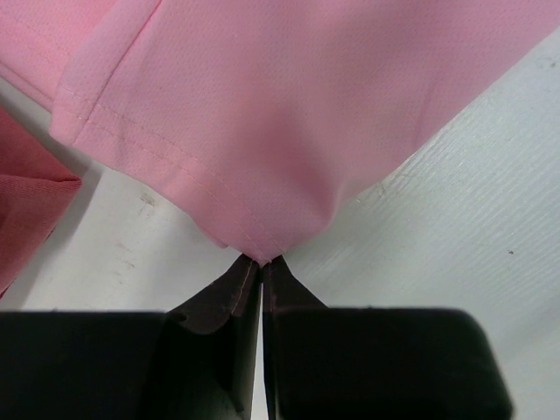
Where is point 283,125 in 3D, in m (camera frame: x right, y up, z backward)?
(0.003, 0.032, -0.123)

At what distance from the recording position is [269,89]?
117 mm

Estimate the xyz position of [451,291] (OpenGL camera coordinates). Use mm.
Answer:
(78, -34, -151)

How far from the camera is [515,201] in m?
0.130

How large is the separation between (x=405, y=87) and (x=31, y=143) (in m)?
0.138

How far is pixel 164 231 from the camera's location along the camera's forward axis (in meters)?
0.153

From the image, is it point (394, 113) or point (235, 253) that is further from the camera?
point (235, 253)

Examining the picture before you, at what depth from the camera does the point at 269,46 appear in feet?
0.364

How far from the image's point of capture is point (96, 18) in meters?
0.115

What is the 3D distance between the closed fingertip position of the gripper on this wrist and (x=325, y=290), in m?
0.034

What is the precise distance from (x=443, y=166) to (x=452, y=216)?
0.022 m

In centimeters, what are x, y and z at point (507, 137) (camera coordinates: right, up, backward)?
(8.2, 2.8, -12.0)

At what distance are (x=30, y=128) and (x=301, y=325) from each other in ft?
0.497

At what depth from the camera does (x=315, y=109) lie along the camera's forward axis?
12.0 cm

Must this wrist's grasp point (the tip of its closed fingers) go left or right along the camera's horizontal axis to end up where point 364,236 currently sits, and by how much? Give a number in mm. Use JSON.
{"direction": "right", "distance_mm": 42}

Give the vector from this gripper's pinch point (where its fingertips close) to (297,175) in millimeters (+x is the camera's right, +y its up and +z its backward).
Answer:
(13, 32, 17)

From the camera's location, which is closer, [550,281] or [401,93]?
[401,93]

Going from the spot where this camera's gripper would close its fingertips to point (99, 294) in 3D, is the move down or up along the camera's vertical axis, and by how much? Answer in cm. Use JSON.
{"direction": "down", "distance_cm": 2.3}

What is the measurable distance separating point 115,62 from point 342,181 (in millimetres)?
90

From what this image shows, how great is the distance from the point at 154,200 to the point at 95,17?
69 mm

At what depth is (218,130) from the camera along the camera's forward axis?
0.126 meters

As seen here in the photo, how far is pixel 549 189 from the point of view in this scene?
0.126 meters

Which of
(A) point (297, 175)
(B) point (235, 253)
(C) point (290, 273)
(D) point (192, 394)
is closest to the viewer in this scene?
(D) point (192, 394)

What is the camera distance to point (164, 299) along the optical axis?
171 millimetres

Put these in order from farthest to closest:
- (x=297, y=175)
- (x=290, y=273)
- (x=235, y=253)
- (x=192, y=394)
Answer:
1. (x=235, y=253)
2. (x=297, y=175)
3. (x=290, y=273)
4. (x=192, y=394)

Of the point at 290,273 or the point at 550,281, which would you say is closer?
the point at 290,273

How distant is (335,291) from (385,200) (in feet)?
0.162
